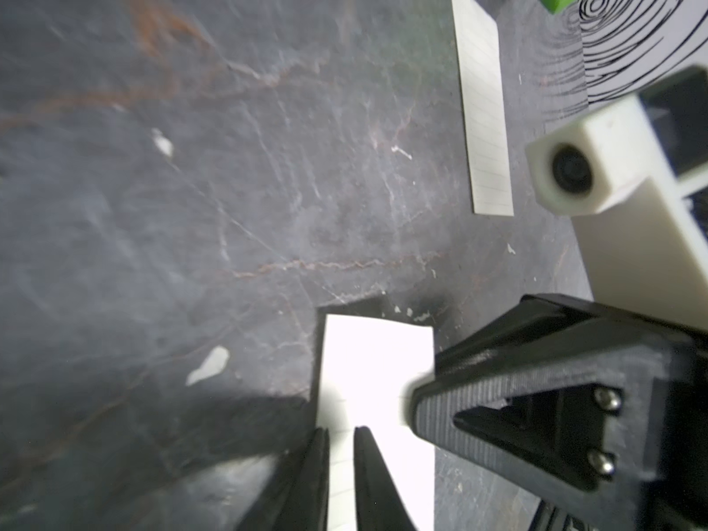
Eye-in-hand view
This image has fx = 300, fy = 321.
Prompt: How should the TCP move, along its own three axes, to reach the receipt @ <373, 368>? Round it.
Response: Right: 1 cm, up: 1 cm, forward: 2 cm.

